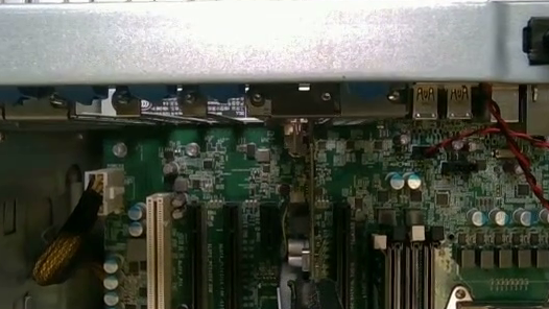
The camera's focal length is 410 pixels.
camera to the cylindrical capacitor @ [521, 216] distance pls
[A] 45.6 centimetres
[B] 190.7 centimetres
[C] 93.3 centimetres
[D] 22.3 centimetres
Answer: [D] 22.3 centimetres
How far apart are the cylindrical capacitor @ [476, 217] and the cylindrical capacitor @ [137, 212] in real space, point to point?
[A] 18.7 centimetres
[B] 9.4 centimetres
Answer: [A] 18.7 centimetres
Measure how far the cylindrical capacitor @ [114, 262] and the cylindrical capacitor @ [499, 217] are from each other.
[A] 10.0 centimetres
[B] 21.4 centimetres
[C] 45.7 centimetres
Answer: [B] 21.4 centimetres
